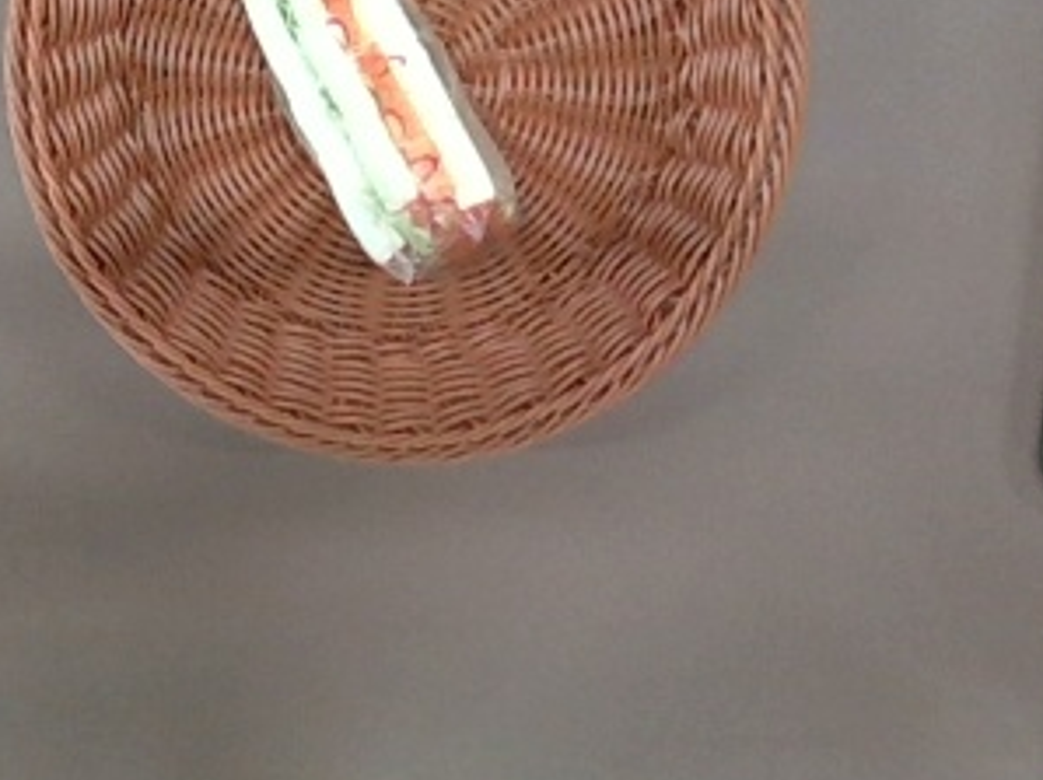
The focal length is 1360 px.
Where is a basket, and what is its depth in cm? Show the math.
Location: (645, 187)
Opposite edges: (5, 54), (806, 54)
Size in pixels = 806 - 5 = 801 px
Actual size ~ 29.1 cm
Depth = focal length * actual size / size in pixels = 1360 * 29.1 / 801 = 49.4 cm
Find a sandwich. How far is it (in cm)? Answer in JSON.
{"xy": [372, 89], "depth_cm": 45.9}
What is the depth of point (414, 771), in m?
0.66
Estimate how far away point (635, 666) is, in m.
0.63
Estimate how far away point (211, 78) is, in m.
0.54
